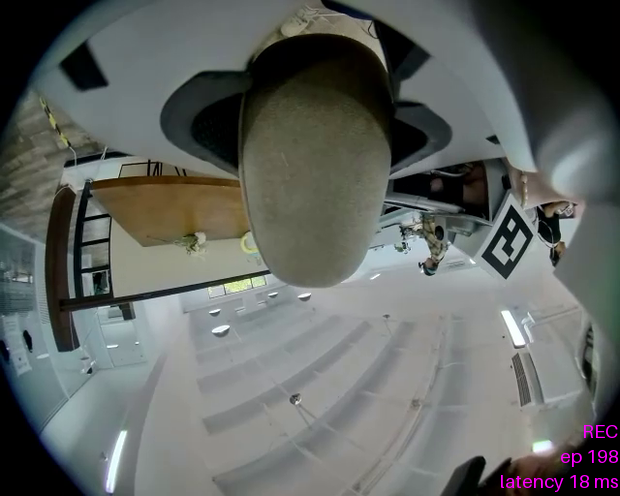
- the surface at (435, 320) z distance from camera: 10.3 feet
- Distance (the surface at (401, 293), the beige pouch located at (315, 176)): 16.9 feet
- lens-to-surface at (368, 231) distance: 0.3 feet
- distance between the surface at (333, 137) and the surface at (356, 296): 18.2 feet
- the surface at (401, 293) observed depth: 13.4 feet
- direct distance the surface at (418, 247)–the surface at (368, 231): 17.3 feet
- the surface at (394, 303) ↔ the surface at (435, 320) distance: 4.4 feet
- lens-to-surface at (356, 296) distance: 16.6 feet
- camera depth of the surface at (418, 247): 13.3 feet
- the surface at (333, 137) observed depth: 0.2 feet
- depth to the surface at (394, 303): 13.7 feet
